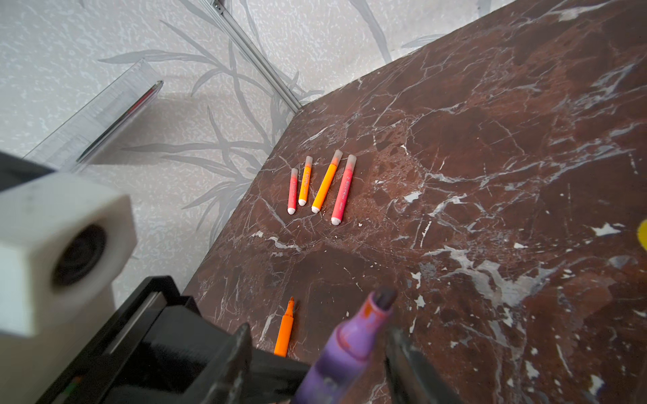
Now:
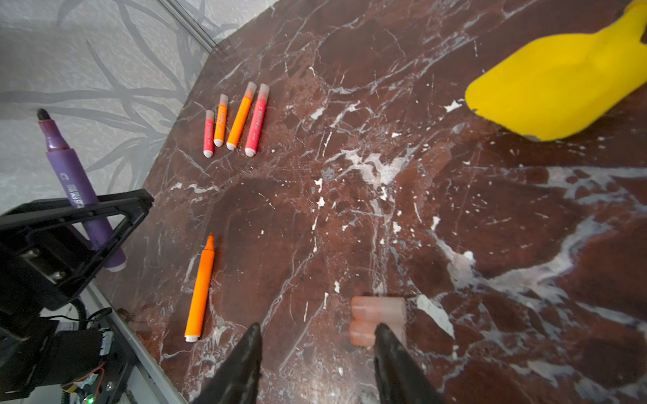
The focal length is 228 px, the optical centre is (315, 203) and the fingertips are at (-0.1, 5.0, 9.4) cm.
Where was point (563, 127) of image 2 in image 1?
out of view
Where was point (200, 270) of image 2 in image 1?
[280, 336]
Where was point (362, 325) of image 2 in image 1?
out of view
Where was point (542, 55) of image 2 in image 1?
out of view
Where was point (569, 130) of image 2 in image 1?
out of view
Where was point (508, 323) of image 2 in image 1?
out of view
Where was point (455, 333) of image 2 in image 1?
out of view
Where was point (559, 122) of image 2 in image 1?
out of view
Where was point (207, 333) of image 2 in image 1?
out of view
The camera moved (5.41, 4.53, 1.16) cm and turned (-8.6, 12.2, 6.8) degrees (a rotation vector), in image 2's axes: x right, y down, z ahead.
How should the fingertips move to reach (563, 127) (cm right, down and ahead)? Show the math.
Match in image 1: out of view, so can't triangulate
Depth ≈ 12.8 cm
Right of the camera ≈ 14.0 cm
Down from the camera ≈ -4.0 cm
Offset = (right, down, depth) - fingertips = (14.0, -4.0, 12.8) - (-0.1, 5.0, 9.4) = (14.1, -9.0, 3.4) cm
Would closing now pinch that exact spot? no
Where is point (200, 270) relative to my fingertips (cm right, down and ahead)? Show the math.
Match in image 1: (280, 336)
Lens distortion: small
With the camera's turn undone = (280, 336) rotated by (8.6, -12.2, -6.8) degrees = (247, 304)
Shift in x = 247 - 200 = 47 px
Pixels from centre = 247 - 315 = -68 px
Depth = (focal length · move right - pixels from centre · move ahead) / shift = (228 · 5.41 - (-68) · 1.16) / 47 = (1233.48 - (-78.88)) / 47 = 1312.36 / 47 = 27.9 cm
Right of the camera ≈ -14.0 cm
Down from the camera ≈ 7.6 cm
Offset = (right, down, depth) - fingertips = (-14.0, 7.6, 27.9) - (-0.1, 5.0, 9.4) = (-13.9, 2.6, 18.5) cm
Would closing now pinch that exact spot? no
